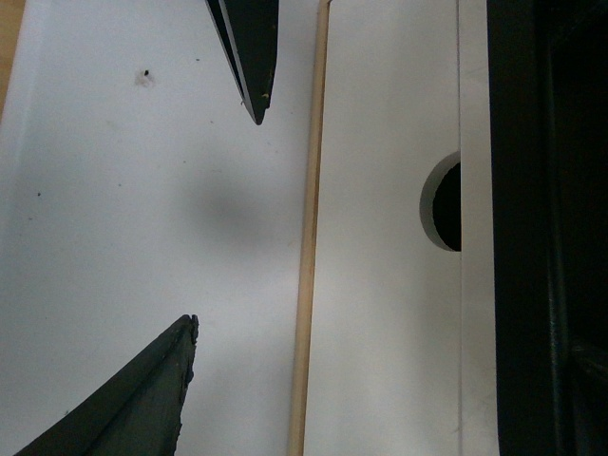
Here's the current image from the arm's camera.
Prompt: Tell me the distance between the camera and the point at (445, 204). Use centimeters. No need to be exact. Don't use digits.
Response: Fifteen centimetres.

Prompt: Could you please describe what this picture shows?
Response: A close-up view of a thin wooden stick lying on a pale, slightly speckled surface between two dark gripper fingers, with a dark round opening and a black object on the right.

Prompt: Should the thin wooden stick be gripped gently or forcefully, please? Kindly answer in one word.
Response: Gently

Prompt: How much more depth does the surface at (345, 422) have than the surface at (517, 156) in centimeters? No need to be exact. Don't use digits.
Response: Nine centimetres.

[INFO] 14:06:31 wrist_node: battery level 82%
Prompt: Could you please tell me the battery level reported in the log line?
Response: 82%

